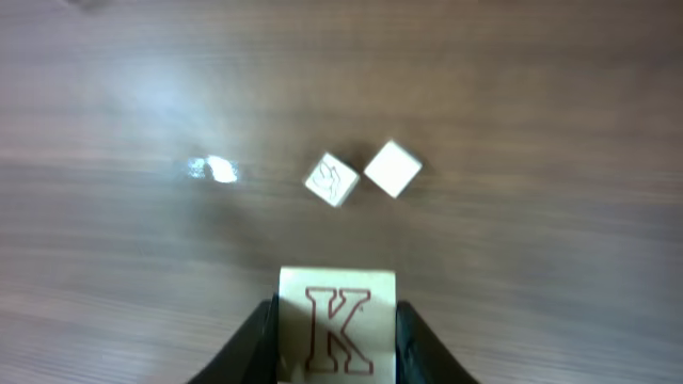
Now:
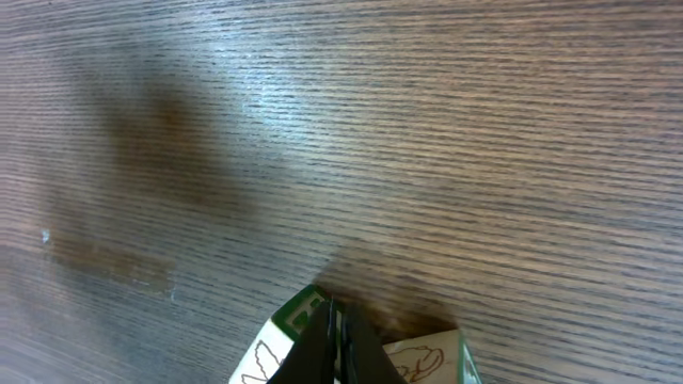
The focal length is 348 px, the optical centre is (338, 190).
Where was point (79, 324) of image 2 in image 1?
[187, 207]
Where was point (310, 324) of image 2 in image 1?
on the gripper
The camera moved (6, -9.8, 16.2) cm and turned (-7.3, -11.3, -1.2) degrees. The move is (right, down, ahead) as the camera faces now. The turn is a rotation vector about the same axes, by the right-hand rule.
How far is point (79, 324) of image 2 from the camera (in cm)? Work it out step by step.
In image 1: (187, 207)
Lens distortion: small
Corrected for the turn = (187, 207) rotated by (7.3, 11.3, 1.2) degrees = (263, 160)
Shift in x = 263 - 79 = 184 px
Pixels from centre = 263 - 338 = -75 px
Depth = (focal length * move right - pixels from centre * move ahead) / shift = (348 * 6 - (-75) * 16.2) / 184 = (2088 - (-1215)) / 184 = 3303 / 184 = 18.0 cm
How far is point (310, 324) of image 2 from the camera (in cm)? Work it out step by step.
In image 1: it moves with the camera, so can't triangulate
Estimated depth: about 7.7 cm
